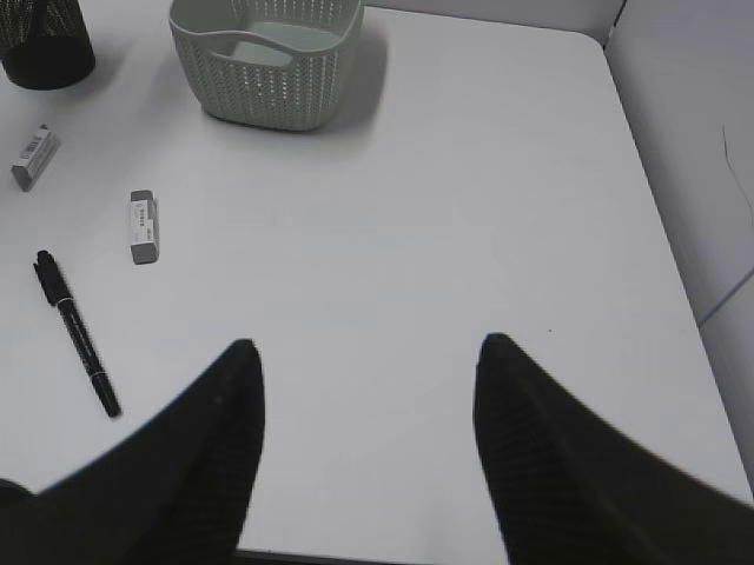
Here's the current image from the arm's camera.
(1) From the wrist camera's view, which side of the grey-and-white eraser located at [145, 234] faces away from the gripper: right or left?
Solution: left
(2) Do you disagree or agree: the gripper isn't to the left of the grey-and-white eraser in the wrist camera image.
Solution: agree
